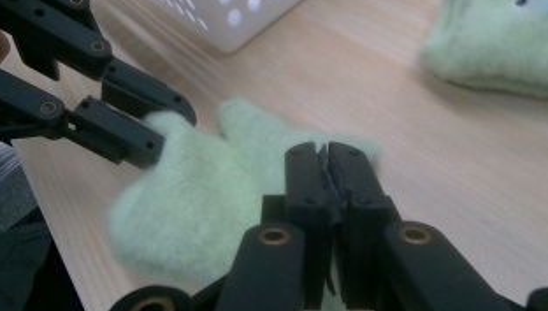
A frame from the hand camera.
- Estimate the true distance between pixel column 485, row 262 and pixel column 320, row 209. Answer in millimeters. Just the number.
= 91
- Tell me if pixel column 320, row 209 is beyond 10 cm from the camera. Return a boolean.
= False
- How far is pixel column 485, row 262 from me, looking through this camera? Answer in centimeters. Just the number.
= 13.3
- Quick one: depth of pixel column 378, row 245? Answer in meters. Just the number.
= 0.072
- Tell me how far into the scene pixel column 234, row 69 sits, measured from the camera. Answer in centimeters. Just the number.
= 23.2
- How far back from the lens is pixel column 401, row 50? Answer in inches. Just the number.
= 7.8
